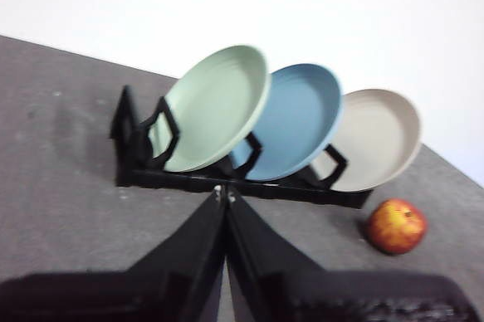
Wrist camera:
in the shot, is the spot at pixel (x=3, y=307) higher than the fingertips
No.
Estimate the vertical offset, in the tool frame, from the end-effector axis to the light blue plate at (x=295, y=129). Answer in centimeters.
12.3 centimeters down.
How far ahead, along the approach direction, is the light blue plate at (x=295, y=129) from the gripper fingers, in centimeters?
38.5 centimeters.
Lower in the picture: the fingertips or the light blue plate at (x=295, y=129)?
The fingertips.
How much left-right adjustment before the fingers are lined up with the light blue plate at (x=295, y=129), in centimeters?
10.1 centimeters to the right.
